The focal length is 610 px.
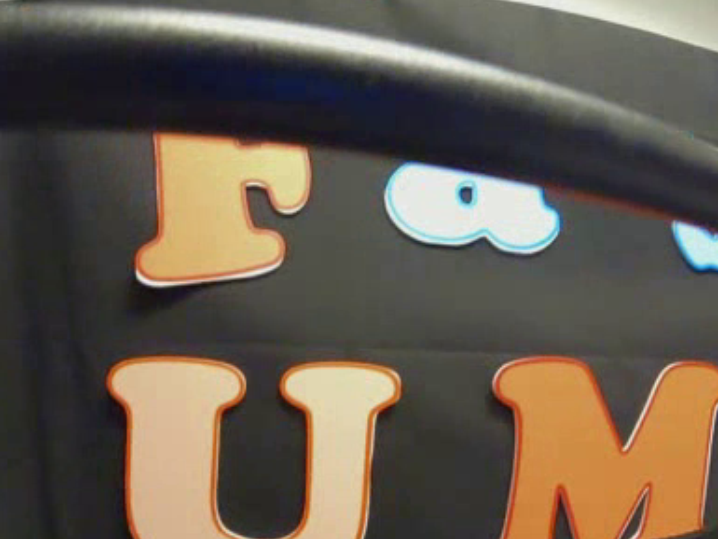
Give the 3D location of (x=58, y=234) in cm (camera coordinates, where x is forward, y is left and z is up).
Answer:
(68.6, 37.4, 6.2)

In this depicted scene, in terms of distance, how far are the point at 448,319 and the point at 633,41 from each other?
668 mm

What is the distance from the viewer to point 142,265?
672 millimetres

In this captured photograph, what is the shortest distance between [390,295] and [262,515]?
316 millimetres

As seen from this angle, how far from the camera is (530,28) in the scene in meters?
0.87

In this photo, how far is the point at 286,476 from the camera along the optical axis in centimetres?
60.9

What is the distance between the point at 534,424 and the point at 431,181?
1.148 ft

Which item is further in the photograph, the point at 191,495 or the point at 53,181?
the point at 53,181

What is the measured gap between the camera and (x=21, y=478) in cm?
59.4

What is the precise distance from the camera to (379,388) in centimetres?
63.3

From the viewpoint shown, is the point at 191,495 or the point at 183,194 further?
the point at 183,194

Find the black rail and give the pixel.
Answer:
(172, 66)

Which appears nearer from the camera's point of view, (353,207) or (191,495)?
(191,495)

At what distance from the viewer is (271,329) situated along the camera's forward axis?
25.91 inches

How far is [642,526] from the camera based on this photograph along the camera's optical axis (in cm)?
62.1

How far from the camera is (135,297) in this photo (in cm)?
66.5

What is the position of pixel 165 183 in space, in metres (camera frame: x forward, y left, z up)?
(0.710, 0.236, 0.127)

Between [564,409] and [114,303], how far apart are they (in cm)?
54.6
